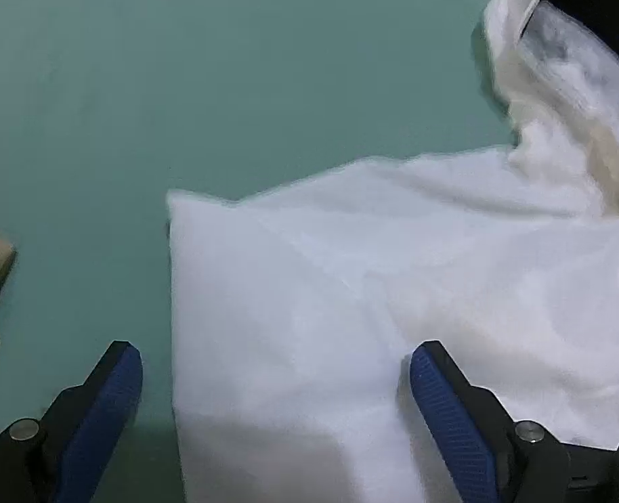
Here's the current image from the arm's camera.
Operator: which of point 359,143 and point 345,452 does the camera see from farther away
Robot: Point 359,143
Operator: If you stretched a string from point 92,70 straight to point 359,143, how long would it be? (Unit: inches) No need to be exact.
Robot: Around 6 inches
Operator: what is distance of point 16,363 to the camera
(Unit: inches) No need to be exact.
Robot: Around 5 inches
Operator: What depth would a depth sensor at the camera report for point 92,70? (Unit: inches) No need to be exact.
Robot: Around 8 inches
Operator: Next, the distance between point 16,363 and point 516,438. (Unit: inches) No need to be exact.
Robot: Around 6 inches
